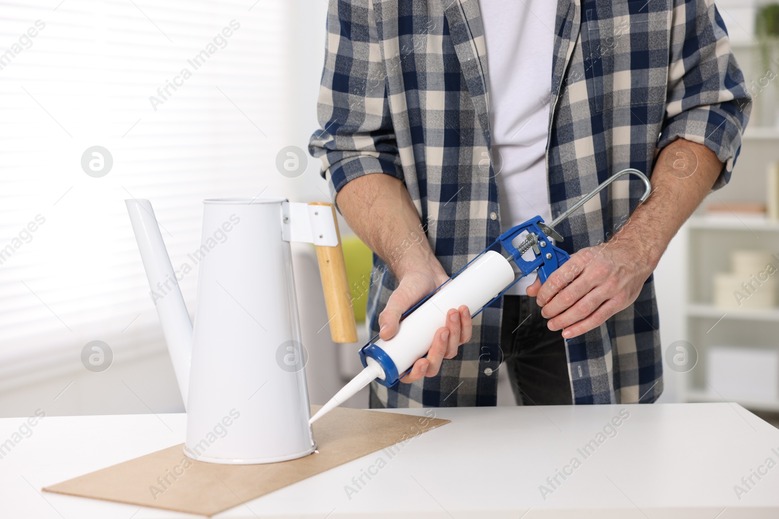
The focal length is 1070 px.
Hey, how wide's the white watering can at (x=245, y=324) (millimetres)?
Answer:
281 millimetres
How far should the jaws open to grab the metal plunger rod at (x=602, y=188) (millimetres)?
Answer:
7 millimetres
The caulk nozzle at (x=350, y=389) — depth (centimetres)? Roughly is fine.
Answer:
120 centimetres
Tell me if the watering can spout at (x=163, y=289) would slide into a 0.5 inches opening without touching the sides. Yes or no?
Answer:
no
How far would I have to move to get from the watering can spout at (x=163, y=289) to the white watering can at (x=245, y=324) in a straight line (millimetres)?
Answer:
132 millimetres
